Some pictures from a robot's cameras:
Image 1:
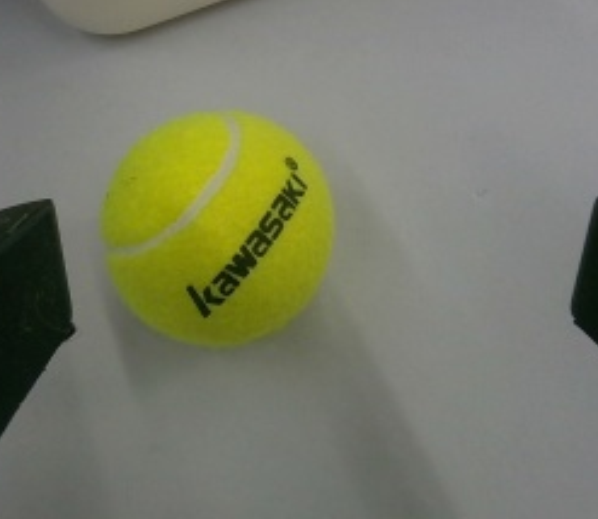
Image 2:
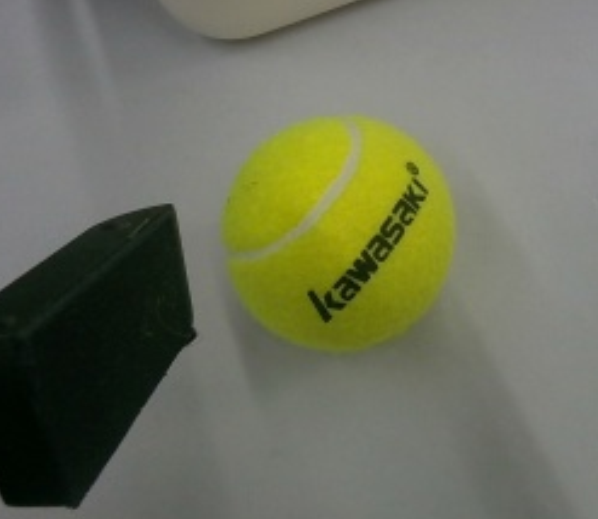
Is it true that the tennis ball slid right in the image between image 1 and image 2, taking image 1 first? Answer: yes
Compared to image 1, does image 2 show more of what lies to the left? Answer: yes
